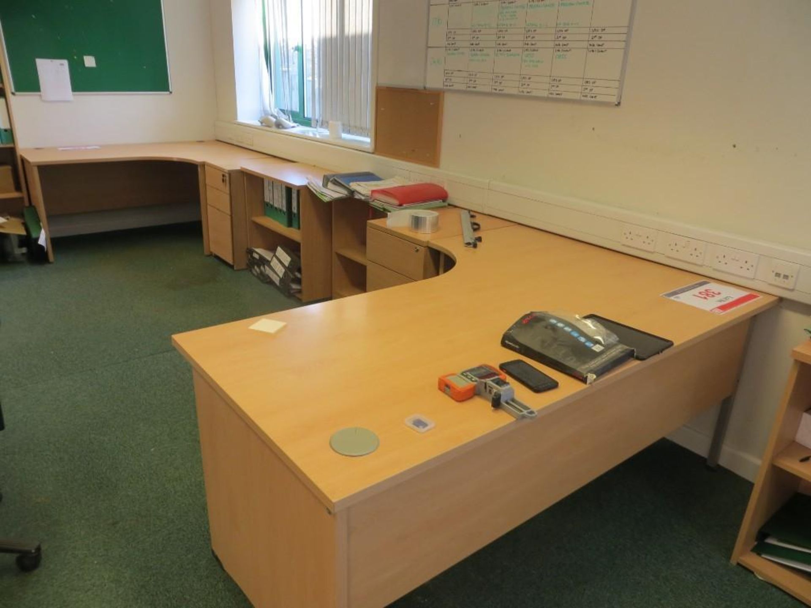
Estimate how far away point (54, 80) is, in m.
4.473
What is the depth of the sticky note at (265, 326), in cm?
162.2
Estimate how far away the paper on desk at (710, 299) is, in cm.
195.0
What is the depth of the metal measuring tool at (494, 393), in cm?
129.0
